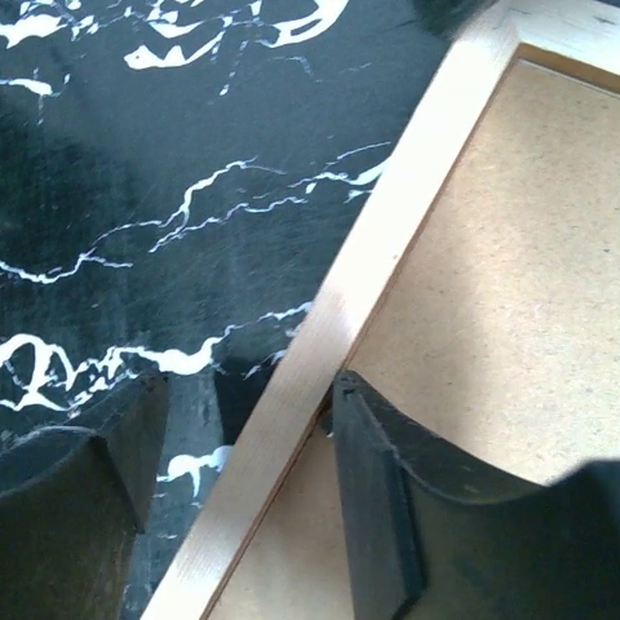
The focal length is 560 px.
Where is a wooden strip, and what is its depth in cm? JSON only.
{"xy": [481, 54], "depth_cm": 14.3}
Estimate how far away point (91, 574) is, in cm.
8.4
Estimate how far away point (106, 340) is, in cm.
18.9
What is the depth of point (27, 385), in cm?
19.7
